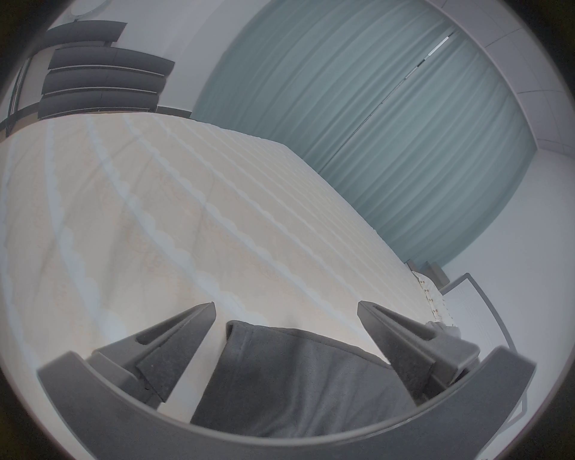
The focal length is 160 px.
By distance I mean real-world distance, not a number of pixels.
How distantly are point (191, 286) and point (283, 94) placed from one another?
159.8cm

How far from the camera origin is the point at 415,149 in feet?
3.153

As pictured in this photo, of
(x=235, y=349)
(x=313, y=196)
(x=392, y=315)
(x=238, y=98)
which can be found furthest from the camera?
(x=238, y=98)

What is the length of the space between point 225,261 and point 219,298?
3.9 centimetres

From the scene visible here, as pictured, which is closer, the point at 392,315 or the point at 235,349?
the point at 392,315

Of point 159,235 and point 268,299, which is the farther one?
point 268,299

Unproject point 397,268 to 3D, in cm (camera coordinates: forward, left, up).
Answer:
(73.8, -61.7, -21.3)

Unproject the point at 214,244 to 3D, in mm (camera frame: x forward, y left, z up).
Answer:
(149, 74, -15)

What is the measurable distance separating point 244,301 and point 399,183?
4.854 ft

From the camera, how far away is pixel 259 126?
128.6 centimetres

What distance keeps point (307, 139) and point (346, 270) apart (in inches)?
49.61

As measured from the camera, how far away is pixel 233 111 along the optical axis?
4.221ft

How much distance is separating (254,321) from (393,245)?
162.9 centimetres

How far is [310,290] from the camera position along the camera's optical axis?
192 mm

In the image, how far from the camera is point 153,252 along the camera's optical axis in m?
0.101

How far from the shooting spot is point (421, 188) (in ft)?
3.479

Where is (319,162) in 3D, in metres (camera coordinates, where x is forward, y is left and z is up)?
(1.264, -0.282, 0.582)

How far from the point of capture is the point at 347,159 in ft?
3.871

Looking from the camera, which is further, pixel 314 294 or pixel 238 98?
pixel 238 98

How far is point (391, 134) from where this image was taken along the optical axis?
0.985 metres

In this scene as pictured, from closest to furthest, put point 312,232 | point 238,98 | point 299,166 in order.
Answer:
point 312,232 < point 299,166 < point 238,98

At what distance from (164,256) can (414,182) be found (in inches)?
62.67

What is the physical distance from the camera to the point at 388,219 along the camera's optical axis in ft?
4.146
